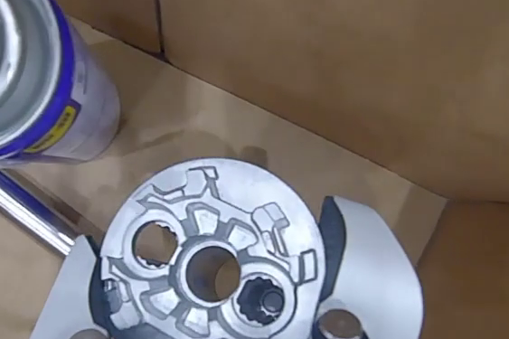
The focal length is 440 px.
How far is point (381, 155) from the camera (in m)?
0.184
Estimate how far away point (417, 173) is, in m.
0.184
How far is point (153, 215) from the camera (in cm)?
10.7
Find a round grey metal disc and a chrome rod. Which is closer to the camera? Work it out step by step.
Round grey metal disc: pixel (192, 334), depth ≈ 10.1 cm
Chrome rod: pixel (15, 199), depth ≈ 17.5 cm
Comparison: 10.1 < 17.5
Answer: round grey metal disc
